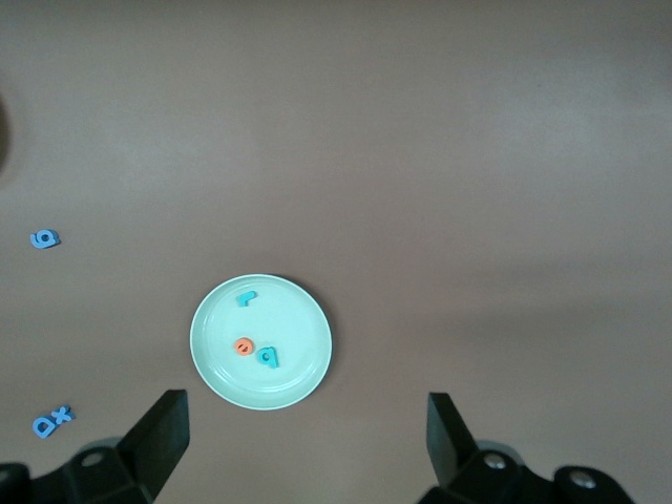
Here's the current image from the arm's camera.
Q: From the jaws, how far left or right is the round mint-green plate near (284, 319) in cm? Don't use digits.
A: Left by six centimetres
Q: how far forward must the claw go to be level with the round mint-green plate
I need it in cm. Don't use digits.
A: Forty-one centimetres
